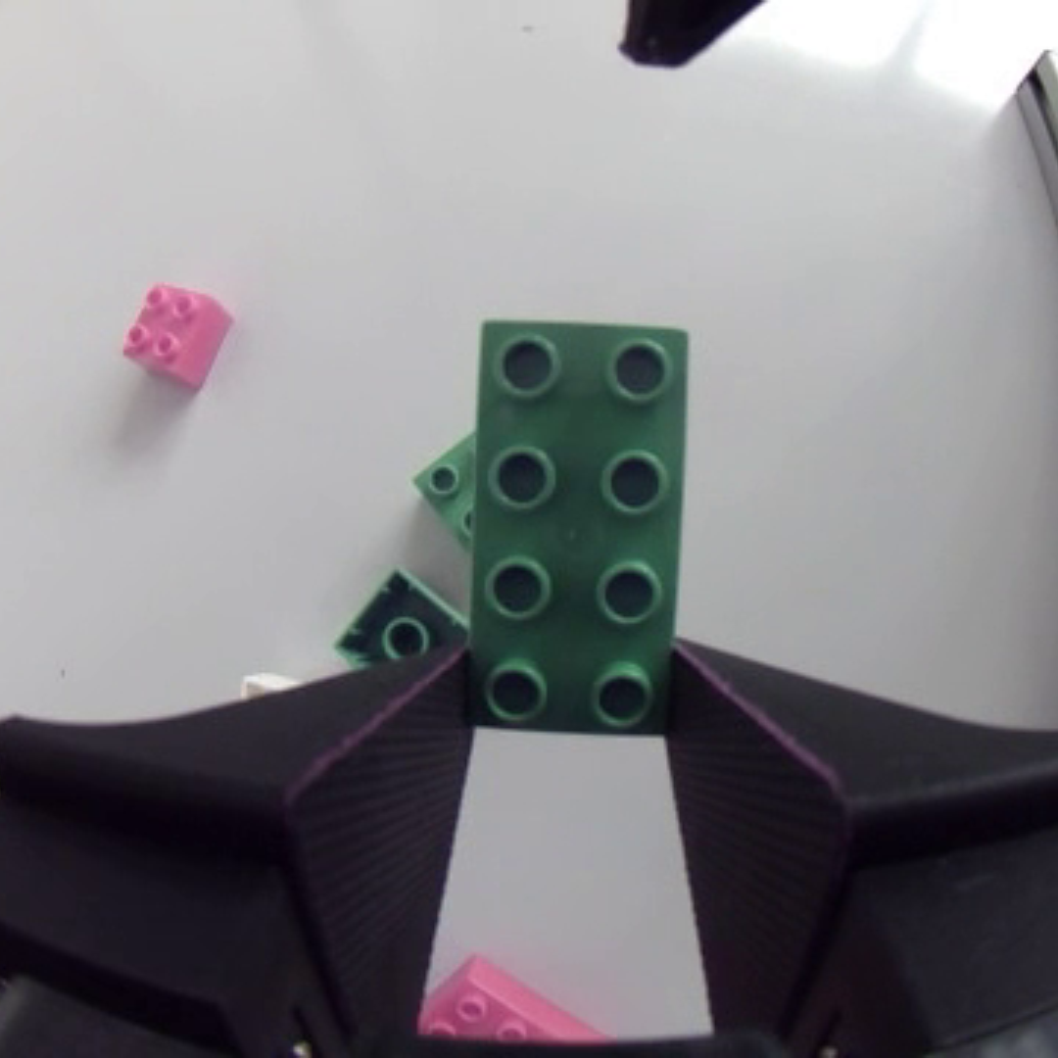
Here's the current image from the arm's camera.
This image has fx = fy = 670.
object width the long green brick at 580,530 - 2.9 centimetres.
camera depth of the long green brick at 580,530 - 9.5 centimetres.
